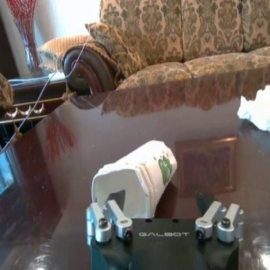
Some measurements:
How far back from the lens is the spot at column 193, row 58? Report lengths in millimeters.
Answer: 1593 mm.
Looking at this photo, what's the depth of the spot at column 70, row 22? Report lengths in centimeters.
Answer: 202.4 cm.
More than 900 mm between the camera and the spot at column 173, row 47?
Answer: Yep.
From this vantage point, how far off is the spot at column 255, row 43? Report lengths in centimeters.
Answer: 149.3 cm.
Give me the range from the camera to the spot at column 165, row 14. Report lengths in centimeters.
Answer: 159.2 cm.
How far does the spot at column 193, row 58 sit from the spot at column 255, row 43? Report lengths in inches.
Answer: 20.9 in.
